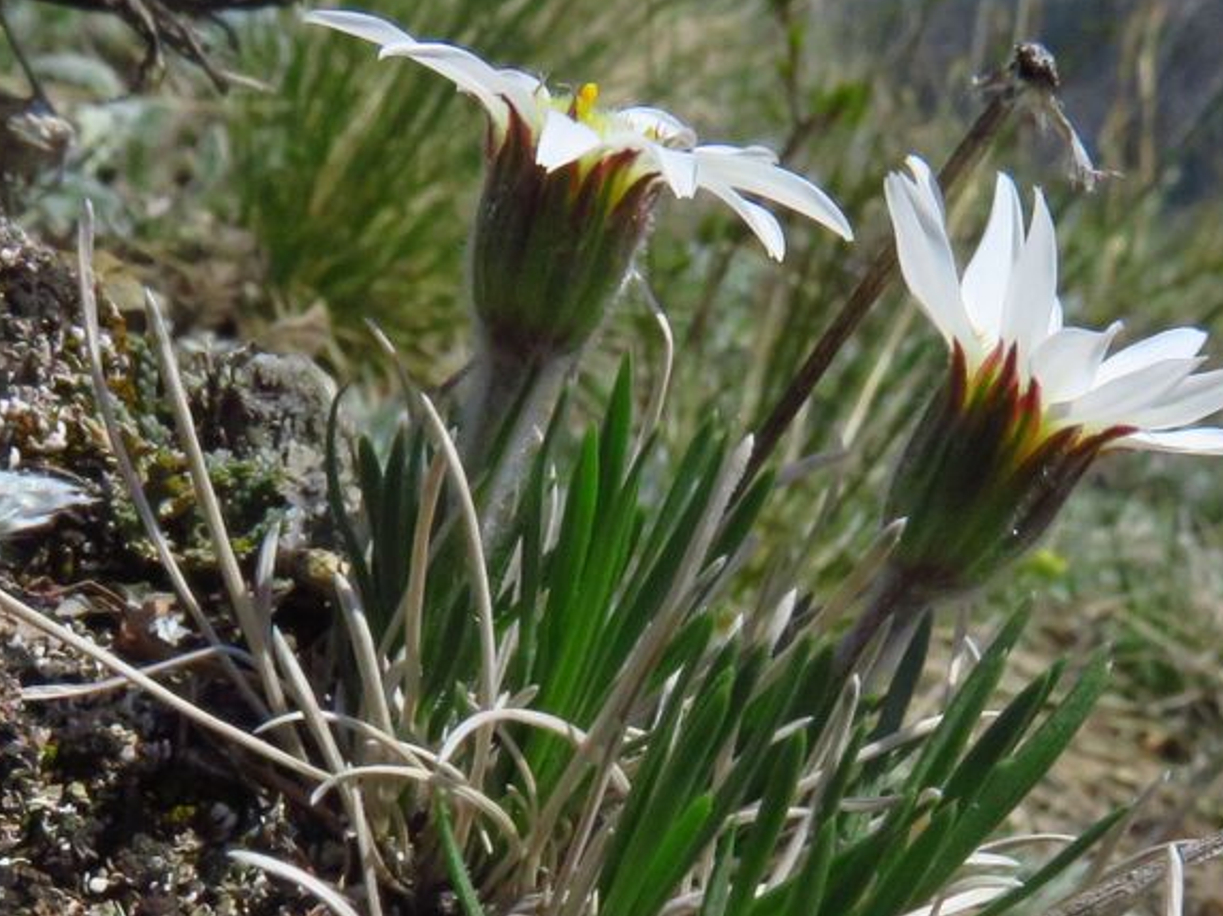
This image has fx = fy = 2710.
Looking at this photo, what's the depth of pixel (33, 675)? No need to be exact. ~0.19 meters.
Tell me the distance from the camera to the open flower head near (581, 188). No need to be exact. ~0.19 meters.
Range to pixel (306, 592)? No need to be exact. ~0.21 meters.
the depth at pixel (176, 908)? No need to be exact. ~0.19 meters.
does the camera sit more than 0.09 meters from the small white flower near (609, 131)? Yes.
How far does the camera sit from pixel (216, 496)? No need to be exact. ~0.21 meters.
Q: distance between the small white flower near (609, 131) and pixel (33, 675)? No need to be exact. ~0.06 meters.
